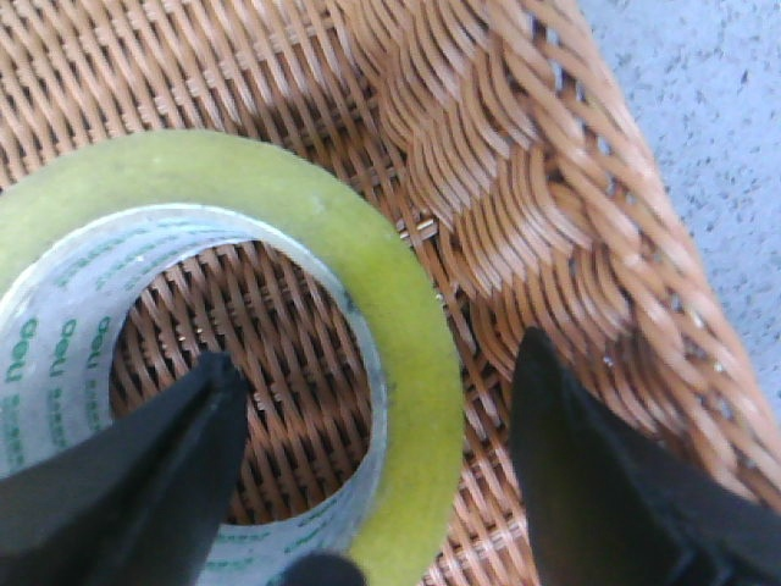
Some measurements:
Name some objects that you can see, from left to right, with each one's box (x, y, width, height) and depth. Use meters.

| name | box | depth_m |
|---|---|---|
| brown wicker basket | [0, 0, 781, 586] | 0.127 |
| clear tape roll | [0, 131, 462, 455] | 0.121 |

